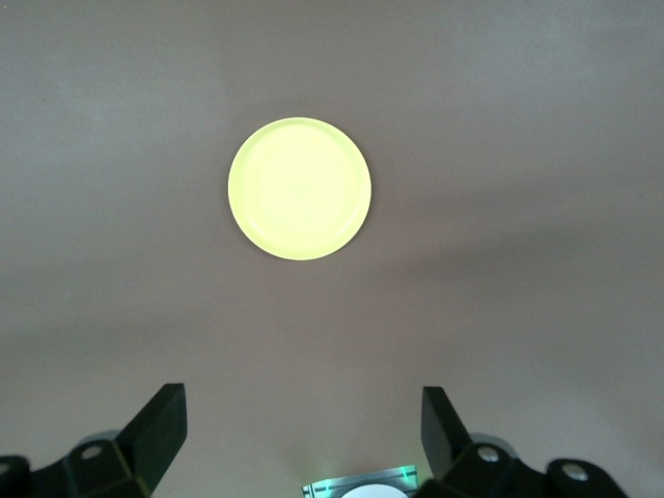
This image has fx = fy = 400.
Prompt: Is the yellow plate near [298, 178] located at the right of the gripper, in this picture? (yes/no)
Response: No

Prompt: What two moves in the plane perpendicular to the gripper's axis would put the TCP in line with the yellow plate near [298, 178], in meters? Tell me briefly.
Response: Go 0.033 metres left and 0.111 metres up.

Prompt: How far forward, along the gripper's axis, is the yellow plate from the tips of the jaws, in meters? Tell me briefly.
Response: 0.377 metres forward.

